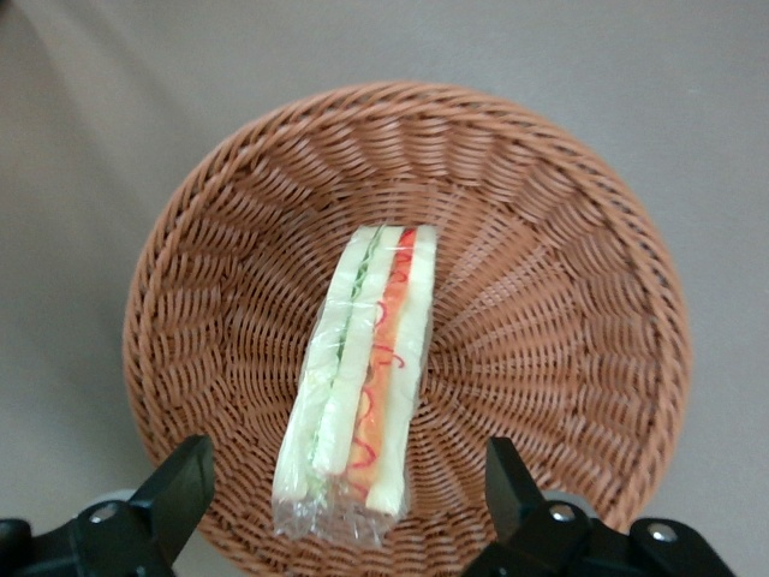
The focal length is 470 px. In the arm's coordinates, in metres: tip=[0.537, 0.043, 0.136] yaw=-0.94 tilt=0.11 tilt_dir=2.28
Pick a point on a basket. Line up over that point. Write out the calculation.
Basket: pixel (565, 277)
Spot straight below the gripper: (360, 422)
Error right in the image: about 0.101 m
Error up in the image: about 0.042 m
Image right, in the arm's axes = (cos(yaw), sin(yaw)) = (cos(-0.94), sin(-0.94)) = (0.590, -0.808)
Image up, in the arm's axes = (-sin(yaw), cos(yaw)) = (0.808, 0.590)
Move = error right * image right + error up * image up = 0.101 * (0.590, -0.808) + 0.042 * (0.808, 0.590) = (0.094, -0.057) m
Target = tip + move = (0.537, 0.043) + (0.094, -0.057) = (0.631, -0.014) m
Length of the move = sqrt(0.094^2 + (-0.057)^2) = 0.110 m
Already lined up (within 0.02 m)? 0.110 >= 0.02, so no
